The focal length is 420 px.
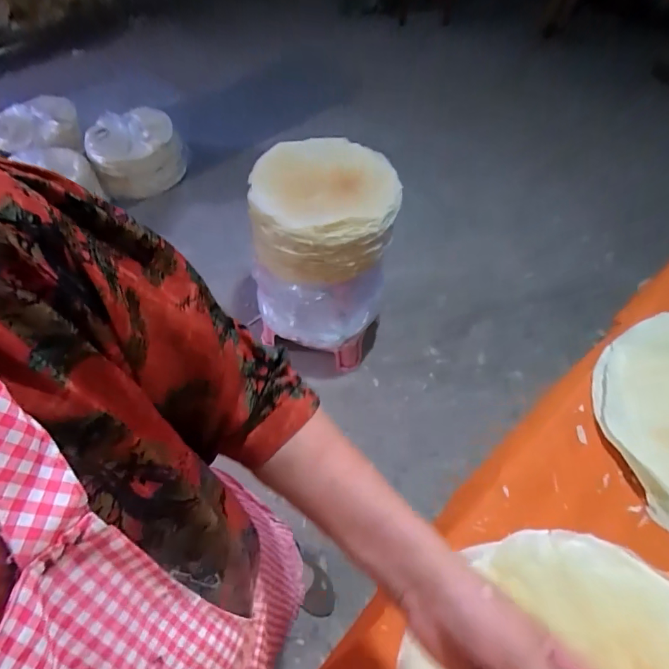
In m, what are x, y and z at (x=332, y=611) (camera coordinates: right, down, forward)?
(-0.006, 0.739, 1.123)

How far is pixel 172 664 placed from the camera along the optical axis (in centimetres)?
22.6

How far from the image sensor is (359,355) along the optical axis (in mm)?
1605

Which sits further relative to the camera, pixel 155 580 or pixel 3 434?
pixel 155 580

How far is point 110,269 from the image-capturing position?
0.226m

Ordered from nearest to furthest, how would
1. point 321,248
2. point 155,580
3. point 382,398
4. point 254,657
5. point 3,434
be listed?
point 3,434 < point 155,580 < point 254,657 < point 321,248 < point 382,398

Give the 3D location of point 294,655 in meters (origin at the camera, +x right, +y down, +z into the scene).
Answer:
(-0.101, 0.808, 1.058)

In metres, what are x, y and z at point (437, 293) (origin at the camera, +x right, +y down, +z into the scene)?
(0.435, -0.171, 1.767)

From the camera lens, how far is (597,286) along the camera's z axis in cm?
167.8

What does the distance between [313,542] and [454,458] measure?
20.01 inches

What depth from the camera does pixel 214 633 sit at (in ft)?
0.819

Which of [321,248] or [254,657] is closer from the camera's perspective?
[254,657]

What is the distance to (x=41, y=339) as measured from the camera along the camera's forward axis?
18.7 centimetres

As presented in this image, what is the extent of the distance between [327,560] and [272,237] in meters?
0.905

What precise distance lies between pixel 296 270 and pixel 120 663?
0.958 meters

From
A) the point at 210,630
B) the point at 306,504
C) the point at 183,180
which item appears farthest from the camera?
the point at 183,180

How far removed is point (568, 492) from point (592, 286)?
1.431m

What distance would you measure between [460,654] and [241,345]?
0.884ft

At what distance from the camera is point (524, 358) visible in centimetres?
155.3

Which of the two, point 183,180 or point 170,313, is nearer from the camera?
point 170,313

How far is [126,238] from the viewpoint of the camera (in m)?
0.242

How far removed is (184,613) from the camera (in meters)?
0.235

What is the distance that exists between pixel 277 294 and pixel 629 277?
55.34 inches
